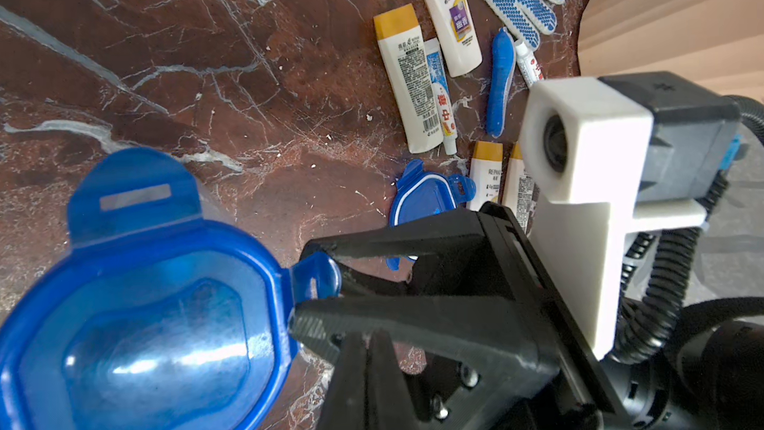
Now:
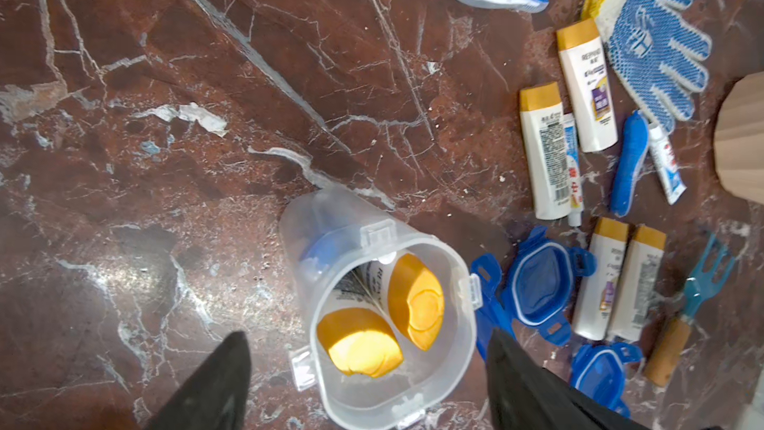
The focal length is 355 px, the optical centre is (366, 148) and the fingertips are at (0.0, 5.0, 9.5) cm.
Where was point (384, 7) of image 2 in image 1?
out of view
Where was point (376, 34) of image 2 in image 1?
out of view
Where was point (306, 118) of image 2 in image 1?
[91, 77]
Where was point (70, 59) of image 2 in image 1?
out of view
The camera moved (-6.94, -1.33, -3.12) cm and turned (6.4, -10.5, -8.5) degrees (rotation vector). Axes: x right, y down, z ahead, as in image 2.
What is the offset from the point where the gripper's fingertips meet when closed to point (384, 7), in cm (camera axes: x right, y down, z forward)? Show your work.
In image 1: out of view, so can't triangulate
Depth by eye ≈ 28.2 cm
Right of the camera ≈ 1.4 cm
Down from the camera ≈ -10.5 cm
From the fingertips = (right, down, depth) − fingertips = (1.4, -10.5, 28.2) − (0.0, 5.0, 9.5) = (1.4, -15.5, 18.7) cm
Between the fingers? no
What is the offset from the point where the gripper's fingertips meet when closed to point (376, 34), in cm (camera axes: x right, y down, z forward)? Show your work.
In image 1: out of view, so can't triangulate
Depth by eye ≈ 28.2 cm
Right of the camera ≈ 0.8 cm
Down from the camera ≈ -8.5 cm
From the fingertips = (right, down, depth) − fingertips = (0.8, -8.5, 28.2) − (0.0, 5.0, 9.5) = (0.8, -13.5, 18.7) cm
Between the fingers? no
